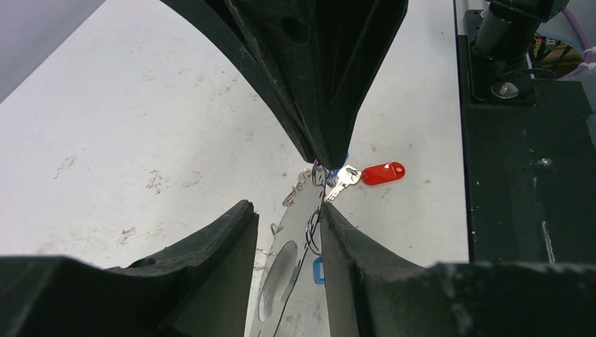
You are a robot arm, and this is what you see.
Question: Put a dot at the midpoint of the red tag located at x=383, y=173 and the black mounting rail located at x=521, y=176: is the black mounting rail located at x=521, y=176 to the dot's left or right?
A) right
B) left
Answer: A)

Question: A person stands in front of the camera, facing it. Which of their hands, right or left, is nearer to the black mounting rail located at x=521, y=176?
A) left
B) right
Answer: A)

